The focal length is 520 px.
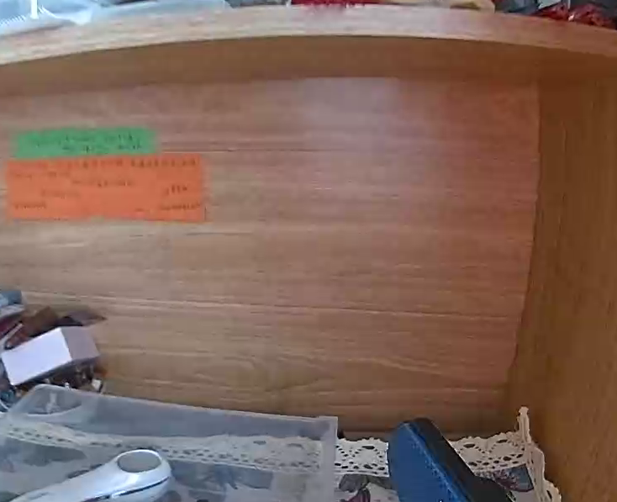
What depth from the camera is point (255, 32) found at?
0.751ft

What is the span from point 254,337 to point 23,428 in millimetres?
234

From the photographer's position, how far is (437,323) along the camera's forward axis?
493 mm

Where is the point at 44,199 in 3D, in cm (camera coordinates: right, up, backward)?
(-25.5, 5.4, -46.1)

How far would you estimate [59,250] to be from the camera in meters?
0.47

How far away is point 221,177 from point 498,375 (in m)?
0.34

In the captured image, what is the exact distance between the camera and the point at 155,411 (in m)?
0.39

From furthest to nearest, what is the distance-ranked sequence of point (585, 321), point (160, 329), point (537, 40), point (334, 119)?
1. point (160, 329)
2. point (334, 119)
3. point (585, 321)
4. point (537, 40)

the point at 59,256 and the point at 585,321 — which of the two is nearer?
the point at 585,321

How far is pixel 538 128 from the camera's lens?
448mm

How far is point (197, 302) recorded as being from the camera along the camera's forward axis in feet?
1.60

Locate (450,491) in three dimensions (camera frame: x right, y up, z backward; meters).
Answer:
(0.029, -0.043, -0.087)

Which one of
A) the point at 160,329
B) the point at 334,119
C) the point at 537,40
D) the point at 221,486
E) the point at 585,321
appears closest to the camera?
the point at 537,40

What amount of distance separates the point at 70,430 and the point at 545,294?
1.457 ft

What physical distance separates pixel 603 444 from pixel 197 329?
14.91 inches

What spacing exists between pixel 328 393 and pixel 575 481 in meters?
0.26

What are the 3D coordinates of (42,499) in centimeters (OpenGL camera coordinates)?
(-18.7, -18.4, -31.3)

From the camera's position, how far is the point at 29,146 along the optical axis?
0.45 m

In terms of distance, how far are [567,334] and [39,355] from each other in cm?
46.3

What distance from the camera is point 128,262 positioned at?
478mm

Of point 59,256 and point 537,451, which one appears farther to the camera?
point 59,256

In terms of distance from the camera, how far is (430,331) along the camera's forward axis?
0.49 m

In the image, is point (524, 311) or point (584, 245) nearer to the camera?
point (584, 245)
